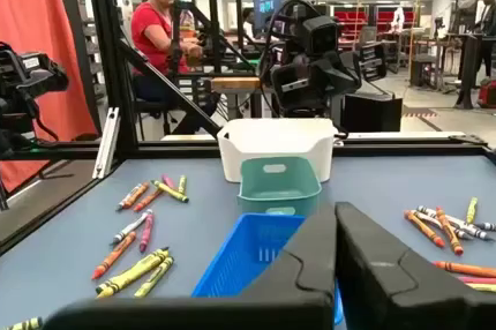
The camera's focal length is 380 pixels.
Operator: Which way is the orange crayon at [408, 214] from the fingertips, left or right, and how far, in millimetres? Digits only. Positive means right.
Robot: +140
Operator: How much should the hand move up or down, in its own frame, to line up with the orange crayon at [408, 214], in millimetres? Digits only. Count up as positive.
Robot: -185
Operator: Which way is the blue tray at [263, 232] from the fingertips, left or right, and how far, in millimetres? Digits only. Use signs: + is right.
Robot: -46
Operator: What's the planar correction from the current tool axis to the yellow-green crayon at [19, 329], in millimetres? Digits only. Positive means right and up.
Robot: [-247, -188]
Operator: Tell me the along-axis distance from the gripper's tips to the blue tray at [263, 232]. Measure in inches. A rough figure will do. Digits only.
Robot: 10
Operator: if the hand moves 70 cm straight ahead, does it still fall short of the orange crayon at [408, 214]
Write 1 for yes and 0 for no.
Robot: 0
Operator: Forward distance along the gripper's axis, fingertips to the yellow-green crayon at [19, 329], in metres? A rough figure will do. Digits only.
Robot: 0.15
